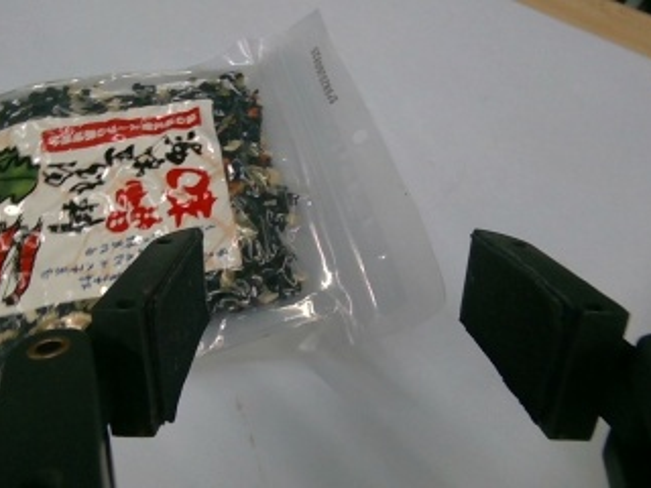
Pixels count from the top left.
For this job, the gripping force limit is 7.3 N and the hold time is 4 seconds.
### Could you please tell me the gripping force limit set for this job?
7.3 N

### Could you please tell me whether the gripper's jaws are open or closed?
The gripper's jaws are open, with a wide gap between them.

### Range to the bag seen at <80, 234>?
181 millimetres.

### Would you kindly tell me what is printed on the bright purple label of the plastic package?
The label is actually mostly white rather than purple, and it carries red, black and blue writing along with pictures of a green leaf and red peppers.

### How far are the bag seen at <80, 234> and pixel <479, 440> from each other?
181 millimetres.

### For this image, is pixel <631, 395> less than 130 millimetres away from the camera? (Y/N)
Y.

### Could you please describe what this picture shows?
A clear plastic package of dark, mixed dried flakes with a printed label lies on a white surface, with two black gripper jaws in the foreground.

